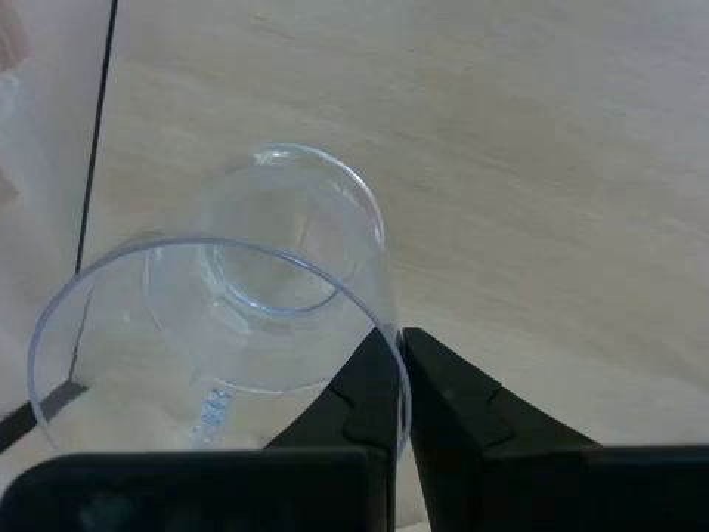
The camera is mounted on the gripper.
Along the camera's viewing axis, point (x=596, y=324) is 17.6 cm out.
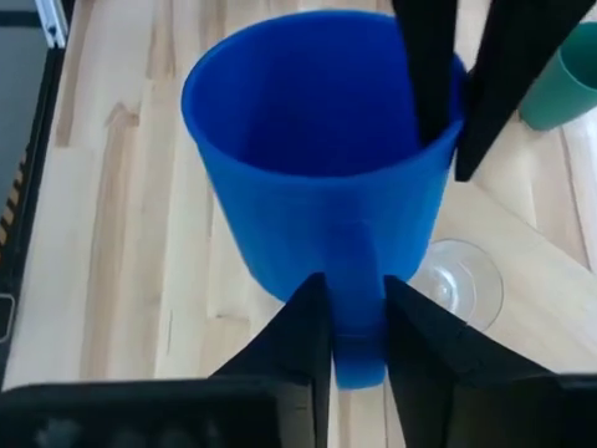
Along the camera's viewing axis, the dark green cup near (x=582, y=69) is 40.2 cm out.
